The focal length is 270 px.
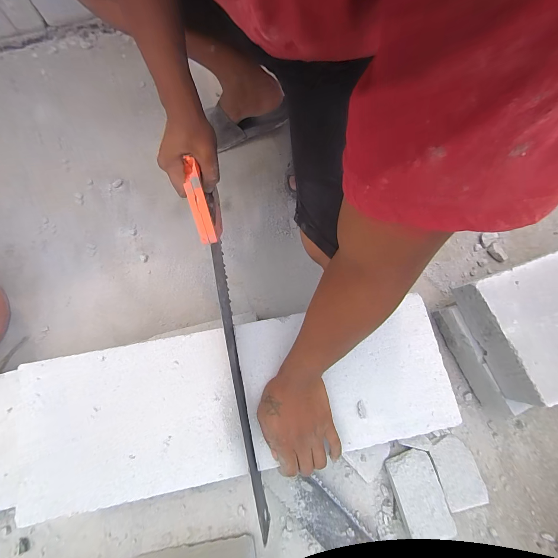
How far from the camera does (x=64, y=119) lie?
676 millimetres

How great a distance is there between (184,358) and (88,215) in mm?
447

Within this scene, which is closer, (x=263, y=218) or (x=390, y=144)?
(x=390, y=144)

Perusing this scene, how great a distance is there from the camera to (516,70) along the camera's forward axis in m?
0.081

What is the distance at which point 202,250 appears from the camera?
59.1 centimetres

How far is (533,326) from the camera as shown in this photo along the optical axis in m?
0.415

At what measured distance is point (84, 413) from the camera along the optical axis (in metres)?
0.371

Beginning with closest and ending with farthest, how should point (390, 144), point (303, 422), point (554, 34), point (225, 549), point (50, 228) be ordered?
point (554, 34) → point (390, 144) → point (303, 422) → point (225, 549) → point (50, 228)

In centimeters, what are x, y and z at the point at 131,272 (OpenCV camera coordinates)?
(-31.4, -1.4, 58.4)

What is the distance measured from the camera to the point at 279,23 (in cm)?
18.1

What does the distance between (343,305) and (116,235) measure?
0.567m

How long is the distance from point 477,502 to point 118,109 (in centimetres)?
111.9

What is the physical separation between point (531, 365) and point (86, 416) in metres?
0.631

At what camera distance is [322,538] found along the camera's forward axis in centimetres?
46.1

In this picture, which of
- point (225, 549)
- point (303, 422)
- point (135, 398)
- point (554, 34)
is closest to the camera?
point (554, 34)

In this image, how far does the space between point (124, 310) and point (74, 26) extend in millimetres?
783

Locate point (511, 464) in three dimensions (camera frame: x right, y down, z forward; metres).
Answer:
(0.431, 0.344, 0.509)

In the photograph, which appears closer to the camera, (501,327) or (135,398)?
(135,398)

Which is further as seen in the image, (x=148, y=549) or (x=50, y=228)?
(x=50, y=228)

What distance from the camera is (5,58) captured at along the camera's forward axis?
716 millimetres

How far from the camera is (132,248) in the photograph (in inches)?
23.43

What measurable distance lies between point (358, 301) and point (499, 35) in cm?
16.5

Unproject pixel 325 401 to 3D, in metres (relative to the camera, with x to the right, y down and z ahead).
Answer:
(0.062, 0.163, 0.367)
